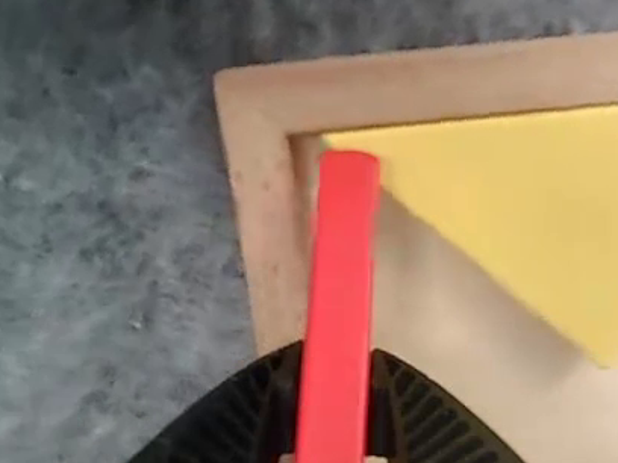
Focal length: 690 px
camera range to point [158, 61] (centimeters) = 11
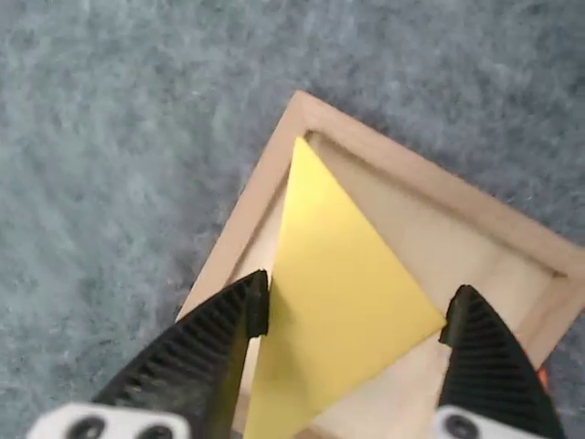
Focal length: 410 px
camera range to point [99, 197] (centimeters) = 17
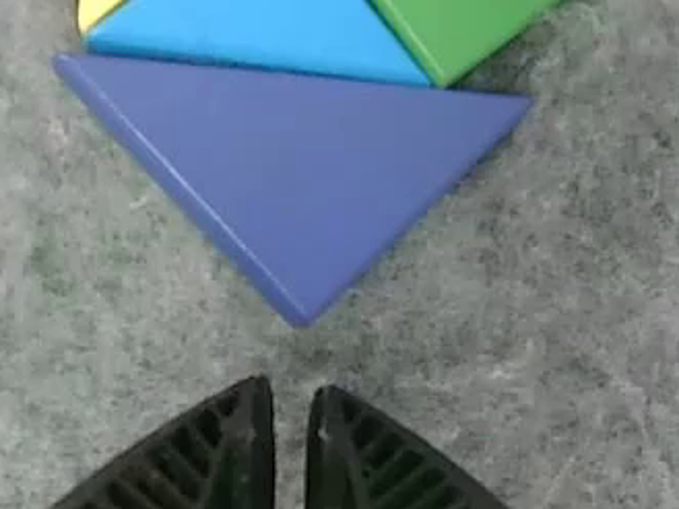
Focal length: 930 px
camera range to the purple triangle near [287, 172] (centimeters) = 12
